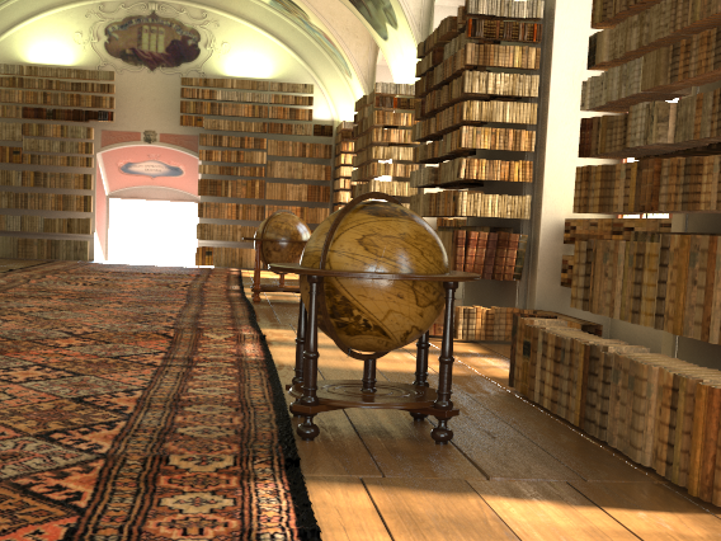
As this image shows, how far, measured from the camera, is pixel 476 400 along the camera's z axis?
8.24 metres

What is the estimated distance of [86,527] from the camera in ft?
13.9

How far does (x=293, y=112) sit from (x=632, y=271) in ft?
74.7

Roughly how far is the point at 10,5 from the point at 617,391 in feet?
86.0

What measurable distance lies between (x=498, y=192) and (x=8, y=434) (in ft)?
31.5

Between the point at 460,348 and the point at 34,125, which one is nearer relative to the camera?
the point at 460,348

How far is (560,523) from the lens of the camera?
4.80m

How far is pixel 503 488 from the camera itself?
543 cm

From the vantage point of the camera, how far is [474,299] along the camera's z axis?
1575 cm

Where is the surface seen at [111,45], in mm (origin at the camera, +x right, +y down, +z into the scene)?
(-6441, -5787, 29685)

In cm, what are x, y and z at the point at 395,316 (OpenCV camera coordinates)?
(20, 27, 643)

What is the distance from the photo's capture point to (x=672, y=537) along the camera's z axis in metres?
4.63

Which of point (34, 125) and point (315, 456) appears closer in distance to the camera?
point (315, 456)

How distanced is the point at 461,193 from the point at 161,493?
840 centimetres

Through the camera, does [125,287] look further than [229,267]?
No

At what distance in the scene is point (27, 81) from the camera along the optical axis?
28.7 m

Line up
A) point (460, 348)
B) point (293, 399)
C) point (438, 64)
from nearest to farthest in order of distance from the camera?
point (293, 399)
point (460, 348)
point (438, 64)

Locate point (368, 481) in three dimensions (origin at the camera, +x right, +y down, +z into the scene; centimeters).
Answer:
(4, 103, 541)

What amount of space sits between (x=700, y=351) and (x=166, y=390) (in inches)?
152

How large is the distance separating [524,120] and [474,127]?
0.59m

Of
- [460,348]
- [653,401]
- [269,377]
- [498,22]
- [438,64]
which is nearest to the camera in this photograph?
[653,401]

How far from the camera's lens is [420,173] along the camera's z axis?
15547 mm

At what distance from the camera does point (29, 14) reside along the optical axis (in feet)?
96.5
